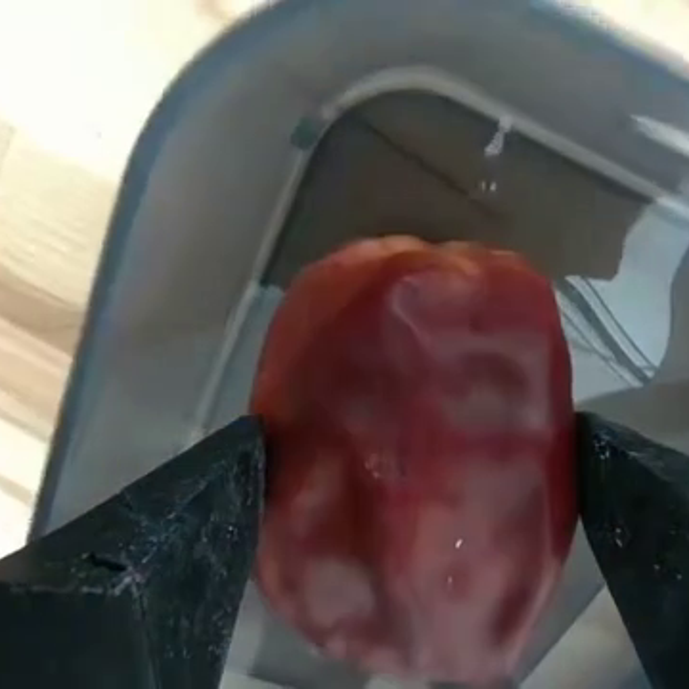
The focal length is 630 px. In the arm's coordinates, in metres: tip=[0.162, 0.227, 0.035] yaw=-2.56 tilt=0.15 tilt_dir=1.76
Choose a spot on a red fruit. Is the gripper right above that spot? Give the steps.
Red fruit: at (416, 460)
Spot straight below the gripper: (432, 446)
Offset right in the image ≈ -0.003 m
Offset up in the image ≈ 0.008 m, ignoring height (the point only appears below the landing spot because of the viewpoint)
Image right, in the arm's axes = (cos(yaw), sin(yaw)) = (cos(-2.56), sin(-2.56)) = (-0.836, -0.549)
Image up, in the arm's axes = (-sin(yaw), cos(yaw)) = (0.549, -0.836)
Move = offset right × image right + offset up × image up = -0.003 × (-0.836, -0.549) + 0.008 × (0.549, -0.836) = (0.007, -0.005) m
New position = tip + move = (0.162, 0.227) + (0.007, -0.005) = (0.169, 0.222) m
Distance to move = √(0.007² + (-0.005)²) = 0.009 m
Lined up (within 0.02 m)? 0.009 < 0.02, so yes
